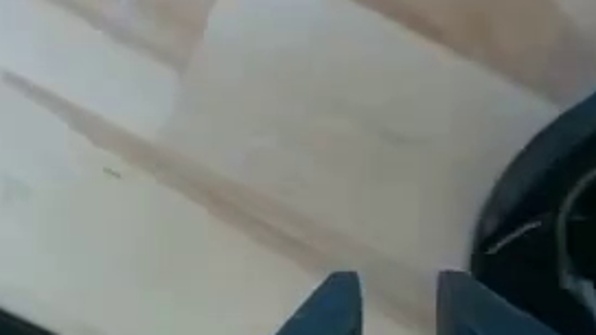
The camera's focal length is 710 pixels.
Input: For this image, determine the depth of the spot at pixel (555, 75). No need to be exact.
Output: About 14 cm
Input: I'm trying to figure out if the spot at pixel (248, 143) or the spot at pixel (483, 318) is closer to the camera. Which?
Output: The spot at pixel (483, 318)
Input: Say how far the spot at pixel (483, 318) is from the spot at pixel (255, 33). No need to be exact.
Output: About 8 cm
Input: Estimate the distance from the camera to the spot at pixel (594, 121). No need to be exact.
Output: About 13 cm
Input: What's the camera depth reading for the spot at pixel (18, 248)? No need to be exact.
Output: About 16 cm
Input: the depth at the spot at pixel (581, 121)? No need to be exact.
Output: About 13 cm
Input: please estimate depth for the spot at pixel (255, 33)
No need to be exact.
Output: About 14 cm
